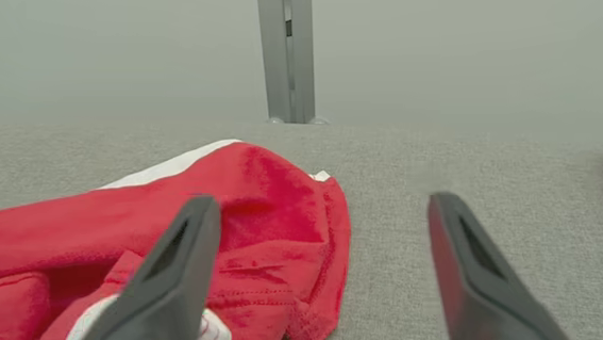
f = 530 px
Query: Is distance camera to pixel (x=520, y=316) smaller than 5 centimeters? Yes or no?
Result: no
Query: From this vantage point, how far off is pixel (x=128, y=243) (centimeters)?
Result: Roughly 25.9 centimeters.
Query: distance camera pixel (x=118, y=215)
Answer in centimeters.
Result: 28.1 centimeters from the camera.
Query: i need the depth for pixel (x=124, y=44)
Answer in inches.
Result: 33.3 inches or so.
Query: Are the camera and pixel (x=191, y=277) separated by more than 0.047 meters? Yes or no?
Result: yes
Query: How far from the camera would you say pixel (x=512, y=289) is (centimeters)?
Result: Looks like 8.3 centimeters.
